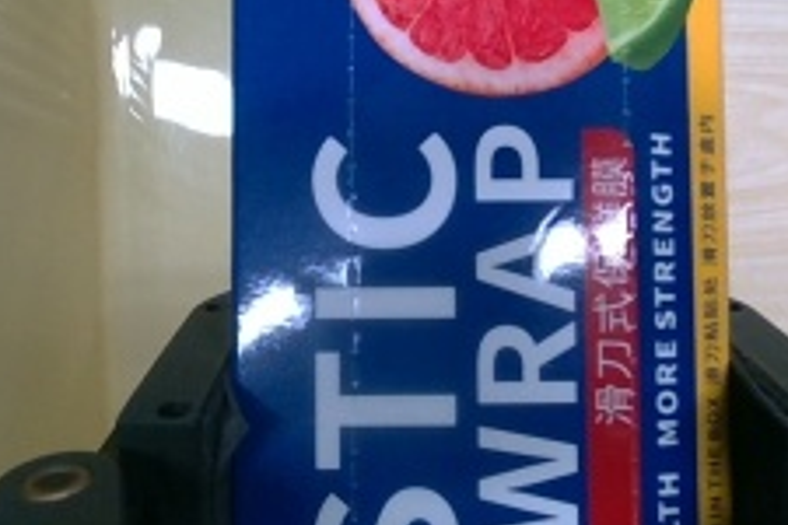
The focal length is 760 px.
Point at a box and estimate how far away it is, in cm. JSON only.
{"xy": [485, 288], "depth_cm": 8.2}
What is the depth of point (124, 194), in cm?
30.0
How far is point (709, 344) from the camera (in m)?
0.082
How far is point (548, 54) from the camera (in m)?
0.083
